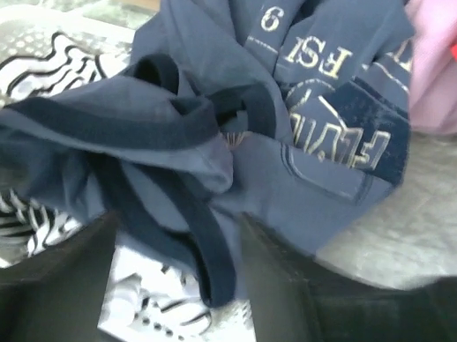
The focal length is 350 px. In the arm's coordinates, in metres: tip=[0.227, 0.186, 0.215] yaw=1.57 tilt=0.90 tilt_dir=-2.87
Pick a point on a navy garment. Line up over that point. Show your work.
Navy garment: at (286, 59)
Going straight down, the gripper lands at: (219, 203)
Offset right in the image ≈ 0.040 m
Offset up in the image ≈ 0.090 m
Image right, in the arm's axes = (cos(yaw), sin(yaw)) = (cos(1.57), sin(1.57)) = (0.001, 1.000)
Image up, in the arm's axes = (-sin(yaw), cos(yaw)) = (-1.000, 0.001)
Move = offset right · image right + offset up · image up = 0.040 · (0.001, 1.000) + 0.090 · (-1.000, 0.001) = (-0.090, 0.040) m
New position = tip + move = (0.227, 0.186) + (-0.090, 0.040) = (0.137, 0.226) m
Length of the move = √((-0.090)² + 0.040²) = 0.098 m
Already lined up (within 0.02 m)? 0.098 ≥ 0.02, so no
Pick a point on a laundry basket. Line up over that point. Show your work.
Laundry basket: at (19, 30)
Going straight down, the gripper lands at: (219, 203)
Offset right in the image ≈ -0.208 m
Offset up in the image ≈ 0.156 m
Image right, in the arm's axes = (cos(yaw), sin(yaw)) = (cos(1.57), sin(1.57)) = (0.001, 1.000)
Image up, in the arm's axes = (-sin(yaw), cos(yaw)) = (-1.000, 0.001)
Move = offset right · image right + offset up · image up = -0.208 · (0.001, 1.000) + 0.156 · (-1.000, 0.001) = (-0.156, -0.208) m
New position = tip + move = (0.227, 0.186) + (-0.156, -0.208) = (0.071, -0.022) m
Length of the move = √((-0.156)² + (-0.208)²) = 0.260 m
Already lined up (within 0.02 m)? 0.260 ≥ 0.02, so no
